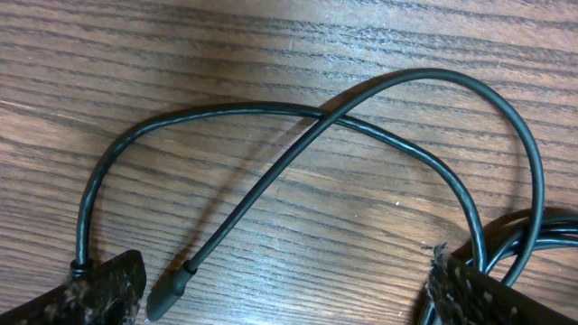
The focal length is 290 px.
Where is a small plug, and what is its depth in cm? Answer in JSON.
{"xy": [167, 292], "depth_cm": 12.1}
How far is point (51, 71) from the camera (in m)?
0.104
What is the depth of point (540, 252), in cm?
14.6
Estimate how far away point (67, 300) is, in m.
0.063
